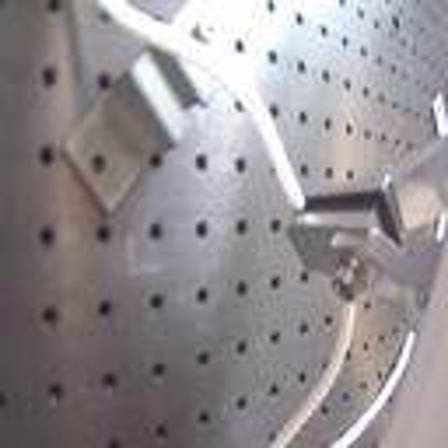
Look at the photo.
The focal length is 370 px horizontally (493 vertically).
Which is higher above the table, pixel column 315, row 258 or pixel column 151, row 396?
pixel column 315, row 258
